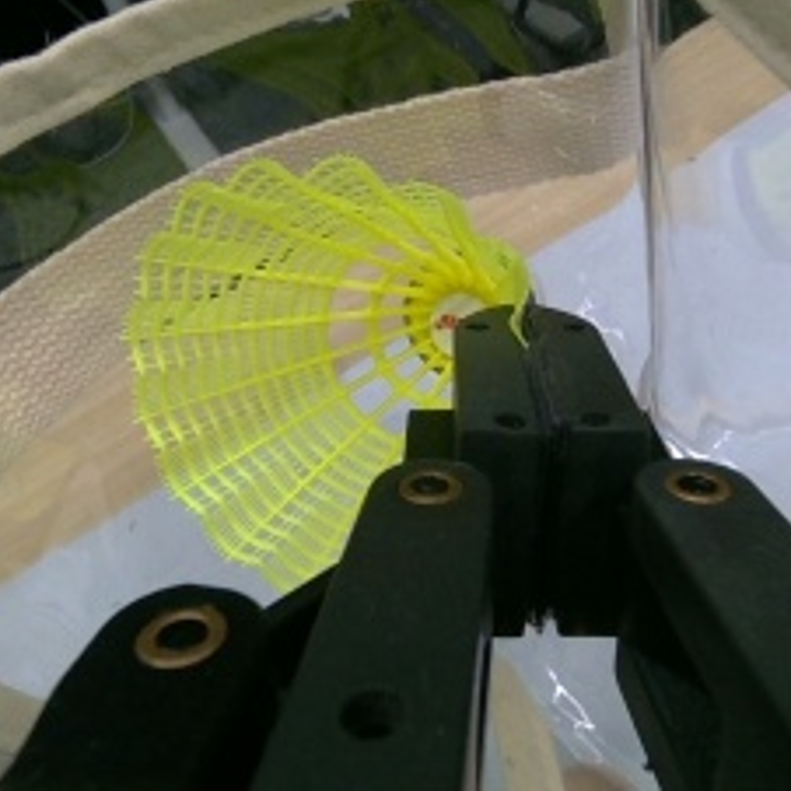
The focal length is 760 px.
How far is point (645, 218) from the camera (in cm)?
33.5
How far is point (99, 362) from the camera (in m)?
0.153
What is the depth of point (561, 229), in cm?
34.8
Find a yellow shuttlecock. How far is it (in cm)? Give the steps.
Location: (316, 274)
Endpoints: (174, 491), (398, 186)
Size in the image = √((398 − 174)² + (491 − 186)²) = 378 px
Actual size ≈ 7.6 cm
Depth = focal length × actual size ÷ size in the image = 760 × 7.6 ÷ 378 = 15.3 cm
